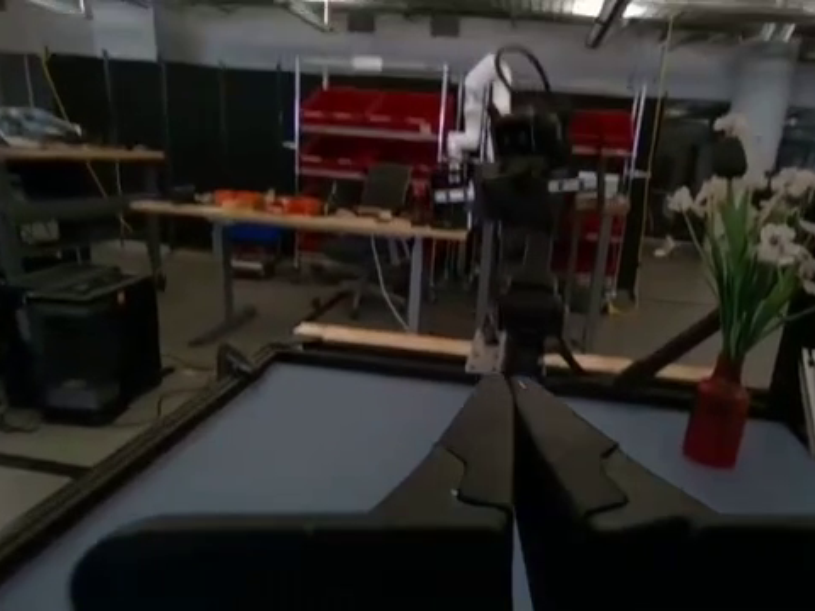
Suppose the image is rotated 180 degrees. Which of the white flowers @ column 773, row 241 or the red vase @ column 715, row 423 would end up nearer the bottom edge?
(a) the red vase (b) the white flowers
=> (b)
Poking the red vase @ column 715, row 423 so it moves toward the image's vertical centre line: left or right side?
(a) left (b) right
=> (b)
